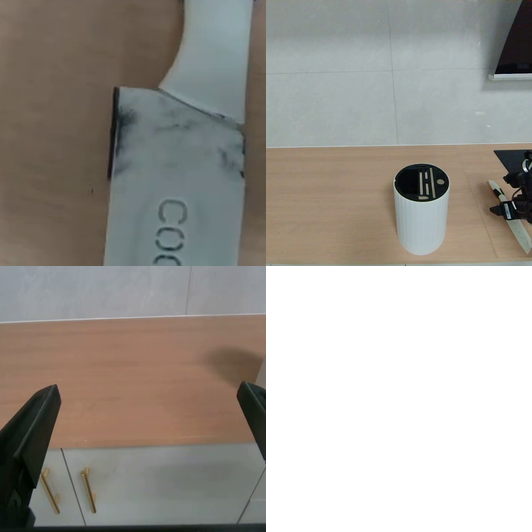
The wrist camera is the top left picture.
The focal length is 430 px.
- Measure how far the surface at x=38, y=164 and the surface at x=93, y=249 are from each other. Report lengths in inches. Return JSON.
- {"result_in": 1.6}
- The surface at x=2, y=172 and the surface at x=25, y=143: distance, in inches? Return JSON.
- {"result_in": 0.6}
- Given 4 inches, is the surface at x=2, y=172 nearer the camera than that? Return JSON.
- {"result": false}
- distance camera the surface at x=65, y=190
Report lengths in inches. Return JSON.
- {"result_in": 6.9}
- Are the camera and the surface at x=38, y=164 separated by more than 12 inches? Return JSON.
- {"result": false}
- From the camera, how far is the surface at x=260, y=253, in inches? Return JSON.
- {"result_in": 6.8}
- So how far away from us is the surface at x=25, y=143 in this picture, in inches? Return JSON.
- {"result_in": 6.9}
